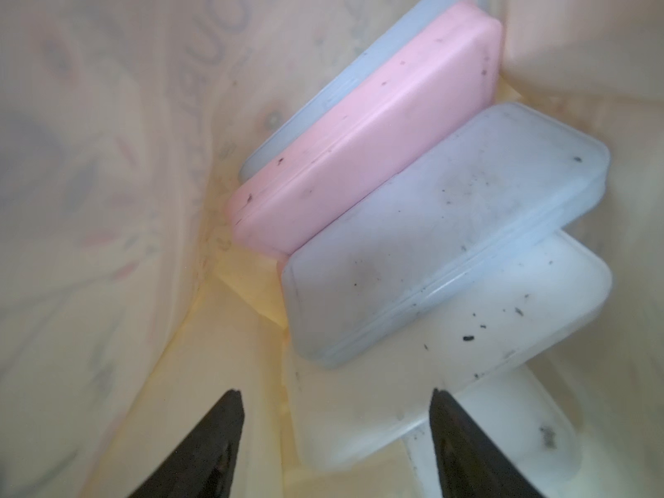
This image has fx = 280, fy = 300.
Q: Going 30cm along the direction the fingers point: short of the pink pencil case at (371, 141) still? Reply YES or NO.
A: NO
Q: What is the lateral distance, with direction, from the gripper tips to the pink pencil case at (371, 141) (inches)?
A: Roughly 0.8in to the right.
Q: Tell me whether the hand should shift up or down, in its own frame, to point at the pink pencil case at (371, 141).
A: It's up.
